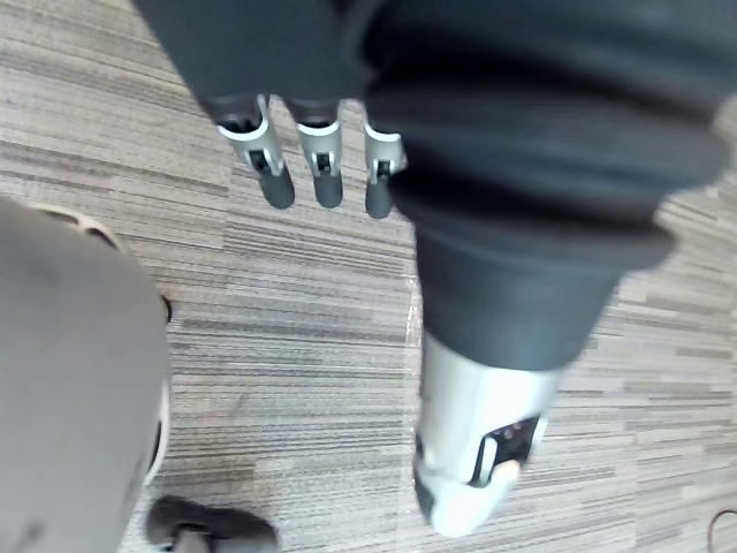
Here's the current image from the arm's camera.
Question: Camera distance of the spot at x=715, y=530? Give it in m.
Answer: 0.885 m.

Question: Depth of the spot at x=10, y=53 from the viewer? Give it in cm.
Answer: 40.7 cm.

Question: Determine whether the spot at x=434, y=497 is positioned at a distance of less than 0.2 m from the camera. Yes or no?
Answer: Yes.

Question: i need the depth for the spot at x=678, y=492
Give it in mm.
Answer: 832 mm.

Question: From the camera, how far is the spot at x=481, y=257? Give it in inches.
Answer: 2.5 in.

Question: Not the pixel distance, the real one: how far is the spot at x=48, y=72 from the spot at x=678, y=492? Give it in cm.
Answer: 141.9 cm.

